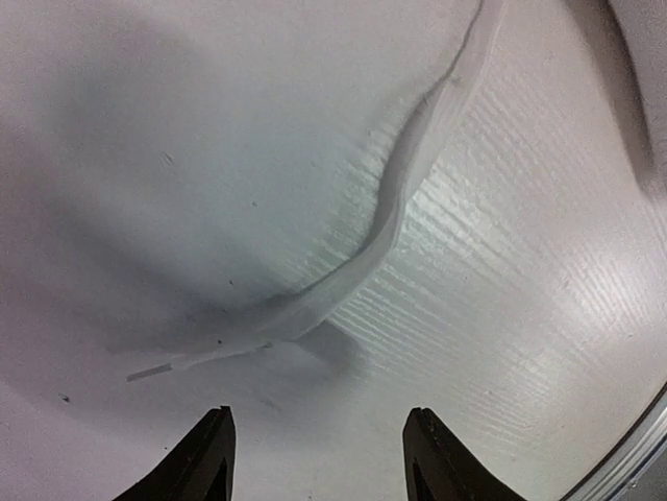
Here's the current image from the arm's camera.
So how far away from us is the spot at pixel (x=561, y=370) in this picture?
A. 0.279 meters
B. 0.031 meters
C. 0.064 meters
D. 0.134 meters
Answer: D. 0.134 meters
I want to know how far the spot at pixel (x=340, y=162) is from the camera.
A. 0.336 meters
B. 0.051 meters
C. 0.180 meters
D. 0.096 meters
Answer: D. 0.096 meters
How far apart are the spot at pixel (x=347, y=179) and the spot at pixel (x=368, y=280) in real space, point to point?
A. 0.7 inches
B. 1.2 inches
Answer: B. 1.2 inches
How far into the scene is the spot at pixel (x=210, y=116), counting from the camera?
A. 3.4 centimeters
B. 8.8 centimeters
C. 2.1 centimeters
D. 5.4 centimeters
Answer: B. 8.8 centimeters
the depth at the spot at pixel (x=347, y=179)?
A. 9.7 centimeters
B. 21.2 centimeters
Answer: A. 9.7 centimeters
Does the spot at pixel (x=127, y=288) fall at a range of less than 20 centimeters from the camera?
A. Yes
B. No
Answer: A. Yes
